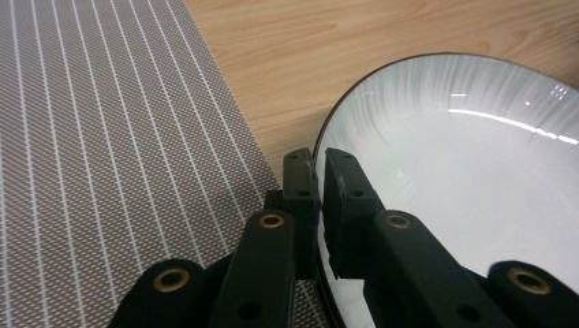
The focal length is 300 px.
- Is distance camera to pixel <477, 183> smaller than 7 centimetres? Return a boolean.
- false
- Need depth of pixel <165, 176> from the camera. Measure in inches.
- It's 6.2 inches away.
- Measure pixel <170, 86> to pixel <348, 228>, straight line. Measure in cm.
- That's roughly 15.8 centimetres.
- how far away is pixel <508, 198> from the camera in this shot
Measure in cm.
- About 17.1 centimetres from the camera.
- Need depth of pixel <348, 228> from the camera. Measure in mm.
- 79 millimetres, roughly.
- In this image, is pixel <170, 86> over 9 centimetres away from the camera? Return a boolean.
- true
